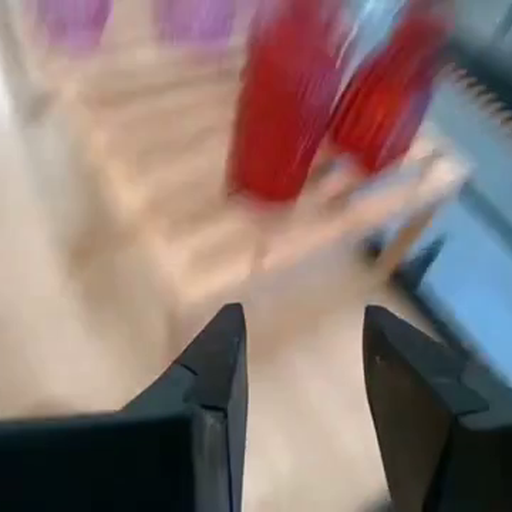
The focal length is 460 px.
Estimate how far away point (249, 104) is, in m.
0.249
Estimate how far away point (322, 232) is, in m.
0.300
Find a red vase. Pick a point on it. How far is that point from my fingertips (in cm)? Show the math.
Where the fingertips would meet: at (316, 334), depth ≈ 10.9 cm
Red vase: at (296, 44), depth ≈ 21.8 cm
Forward = object depth - fingertip depth = 21.8 - 10.9 = 10.9 cm
Right of the fingertips ≈ 0.2 cm
Down from the fingertips ≈ -11.9 cm
Total distance = sqrt(forward^2 + right^2 + down^2) = sqrt(10.9^2 + 0.2^2 + (-11.9)^2) = 16.1 cm
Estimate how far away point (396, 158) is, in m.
0.285
